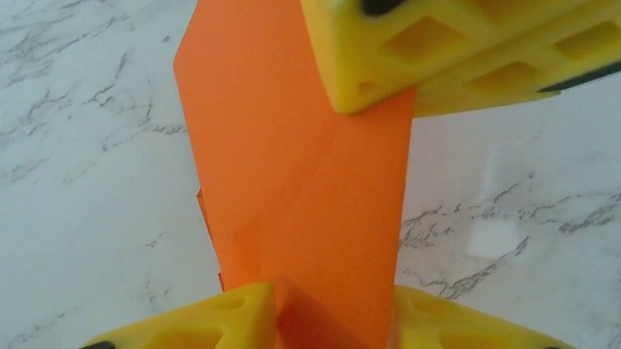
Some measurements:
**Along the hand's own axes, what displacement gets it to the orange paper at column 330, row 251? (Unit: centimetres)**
0.0 to the right, 1.7 up and 0.0 back

